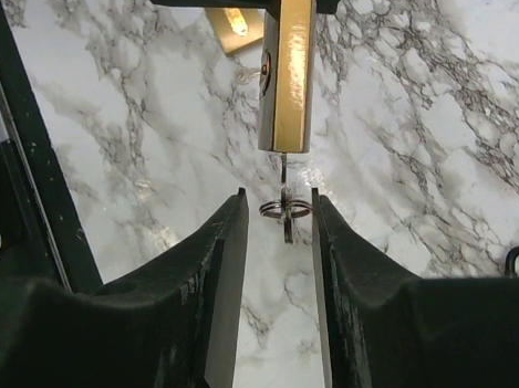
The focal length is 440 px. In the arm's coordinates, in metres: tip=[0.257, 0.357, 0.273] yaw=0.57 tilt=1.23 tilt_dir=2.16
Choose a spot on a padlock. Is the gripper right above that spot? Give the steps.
Padlock: at (291, 74)
Where the gripper would land: (306, 271)
Gap right in the picture ≈ 0.008 m (as if seen from straight overhead; perspective puts the point's pixel left of the landing spot)
Gap up in the picture ≈ 0.027 m
Picture right, in the arm's axes = (cos(yaw), sin(yaw)) = (cos(0.57), sin(0.57)) = (0.842, 0.540)
Picture up, in the arm's axes = (-sin(yaw), cos(yaw)) = (-0.540, 0.842)
Move = gap right × picture right + gap up × picture up = 0.008 × (0.842, 0.540) + 0.027 × (-0.540, 0.842) = (-0.008, 0.027) m
Goal = tip + move = (0.257, 0.357) + (-0.008, 0.027) = (0.249, 0.384) m
Distance to move = √((-0.008)² + 0.027²) = 0.028 m
Lined up (within 0.02 m)? 0.028 ≥ 0.02, so no
